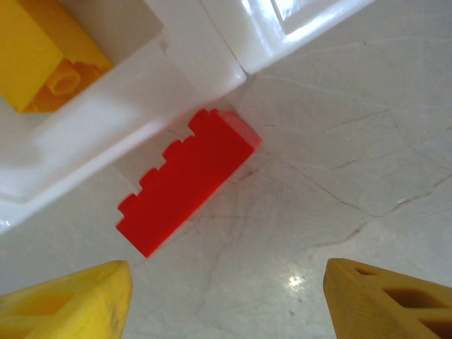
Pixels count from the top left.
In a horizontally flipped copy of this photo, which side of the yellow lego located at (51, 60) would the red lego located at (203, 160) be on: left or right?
left

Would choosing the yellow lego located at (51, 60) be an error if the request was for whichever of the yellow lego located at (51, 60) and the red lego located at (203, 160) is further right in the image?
yes

